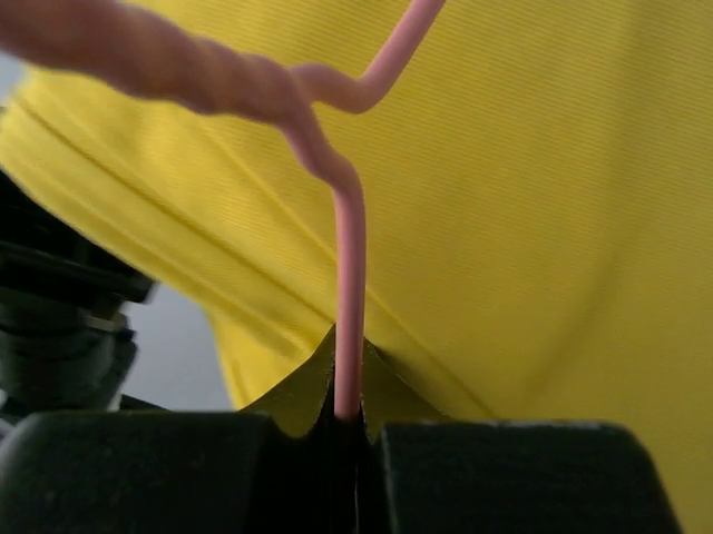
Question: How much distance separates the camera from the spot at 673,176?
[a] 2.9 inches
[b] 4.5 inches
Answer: b

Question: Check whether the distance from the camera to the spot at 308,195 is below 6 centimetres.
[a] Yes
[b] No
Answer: b

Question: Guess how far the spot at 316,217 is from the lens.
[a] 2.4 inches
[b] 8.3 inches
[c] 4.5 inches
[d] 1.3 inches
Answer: c

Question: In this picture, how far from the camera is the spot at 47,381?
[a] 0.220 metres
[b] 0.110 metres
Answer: a

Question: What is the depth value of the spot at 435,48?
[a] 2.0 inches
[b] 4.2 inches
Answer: b

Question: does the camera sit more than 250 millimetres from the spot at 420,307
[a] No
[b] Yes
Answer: a

